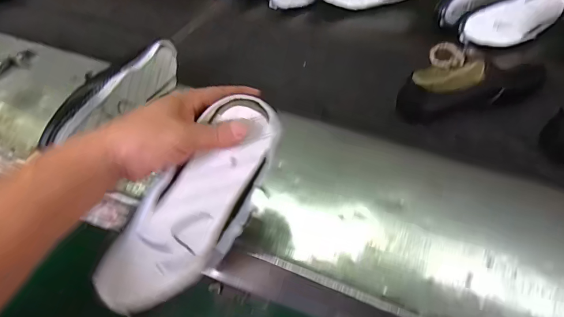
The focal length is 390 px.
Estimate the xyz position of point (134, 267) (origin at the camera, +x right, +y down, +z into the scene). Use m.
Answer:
(-0.137, 0.101, 0.367)

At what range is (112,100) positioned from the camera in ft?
1.738

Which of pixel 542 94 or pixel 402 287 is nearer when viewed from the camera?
pixel 402 287

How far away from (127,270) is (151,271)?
0.075 ft

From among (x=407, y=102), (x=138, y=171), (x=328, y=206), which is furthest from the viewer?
(x=407, y=102)

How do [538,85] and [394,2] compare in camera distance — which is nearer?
[538,85]

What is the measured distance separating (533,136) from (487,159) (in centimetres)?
9.3

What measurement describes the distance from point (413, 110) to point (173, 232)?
41.3 cm

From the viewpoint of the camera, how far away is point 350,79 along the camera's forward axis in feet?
2.305

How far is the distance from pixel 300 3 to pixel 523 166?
1.926 ft

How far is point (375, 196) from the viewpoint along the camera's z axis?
477mm

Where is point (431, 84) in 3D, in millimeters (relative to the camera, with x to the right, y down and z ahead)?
(226, -112, 581)

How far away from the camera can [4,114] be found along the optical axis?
624 mm

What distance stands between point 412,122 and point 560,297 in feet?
0.987

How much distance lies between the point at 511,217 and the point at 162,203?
0.379 m

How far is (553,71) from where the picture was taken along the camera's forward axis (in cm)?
69.6

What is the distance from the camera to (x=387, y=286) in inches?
15.60

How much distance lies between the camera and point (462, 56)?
1.848 ft

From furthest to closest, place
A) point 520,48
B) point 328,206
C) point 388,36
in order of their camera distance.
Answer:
point 388,36 → point 520,48 → point 328,206

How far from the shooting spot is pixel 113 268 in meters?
0.370

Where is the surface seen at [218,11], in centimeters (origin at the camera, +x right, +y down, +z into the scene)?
(-14.5, -34.0, 88.4)

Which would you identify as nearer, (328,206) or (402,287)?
(402,287)

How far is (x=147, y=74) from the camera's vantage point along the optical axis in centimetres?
58.5
